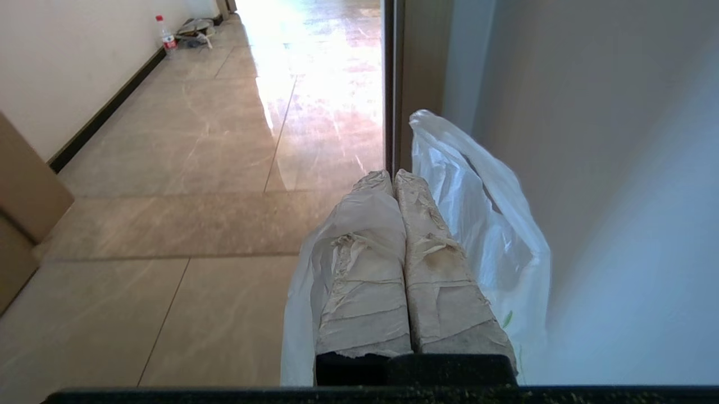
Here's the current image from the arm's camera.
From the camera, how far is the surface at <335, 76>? 1.71 m
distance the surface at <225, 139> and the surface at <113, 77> 0.68 m
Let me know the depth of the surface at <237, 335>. 0.81 m
